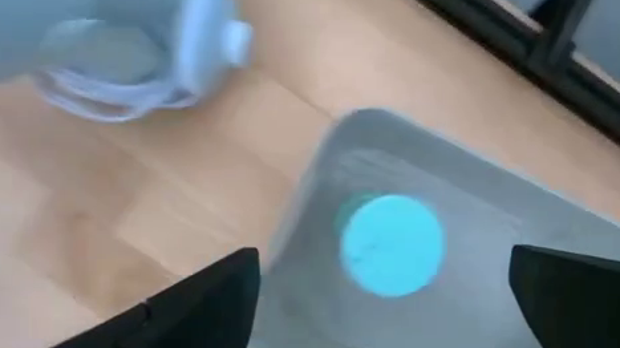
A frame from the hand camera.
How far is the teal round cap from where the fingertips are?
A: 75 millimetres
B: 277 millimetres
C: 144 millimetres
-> A
